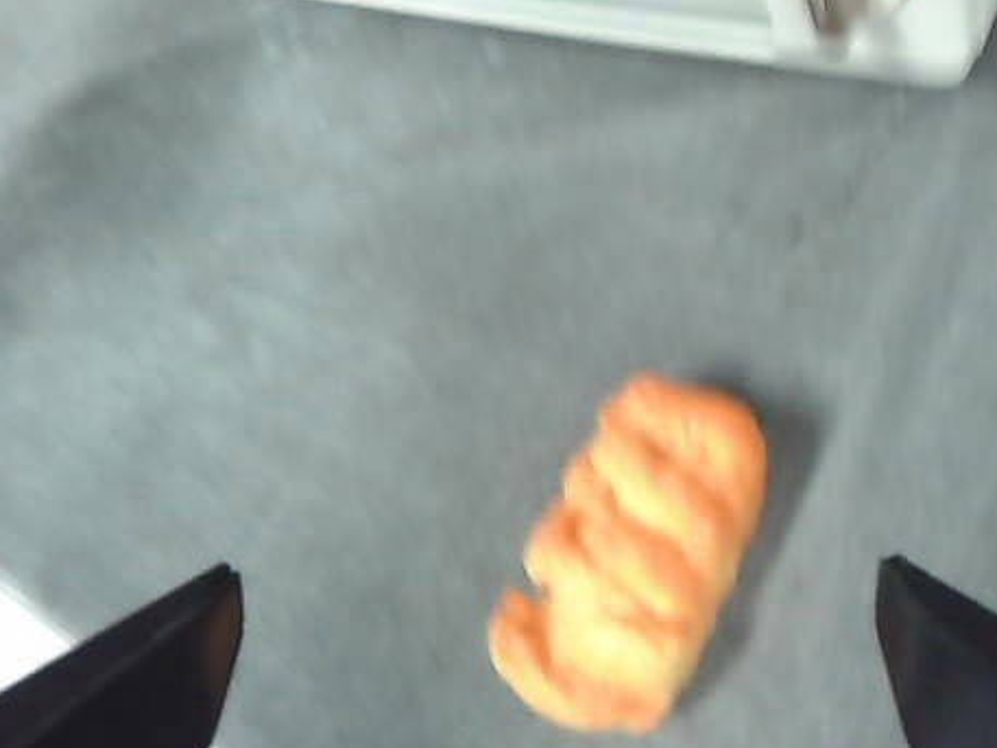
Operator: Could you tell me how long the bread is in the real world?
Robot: roughly 0.108 m
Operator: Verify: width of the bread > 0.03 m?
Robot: yes
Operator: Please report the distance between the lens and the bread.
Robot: roughly 0.286 m
